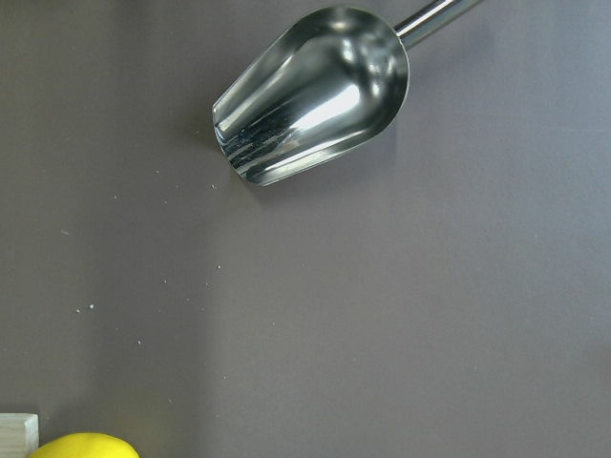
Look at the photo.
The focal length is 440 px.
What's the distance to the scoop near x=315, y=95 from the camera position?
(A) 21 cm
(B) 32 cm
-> B
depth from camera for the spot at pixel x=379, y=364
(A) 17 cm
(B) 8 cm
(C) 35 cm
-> C
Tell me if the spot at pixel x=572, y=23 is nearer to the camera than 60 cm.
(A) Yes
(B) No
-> A
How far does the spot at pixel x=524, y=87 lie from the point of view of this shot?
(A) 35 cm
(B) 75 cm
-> A
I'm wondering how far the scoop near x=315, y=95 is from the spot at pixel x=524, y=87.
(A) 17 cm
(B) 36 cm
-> A
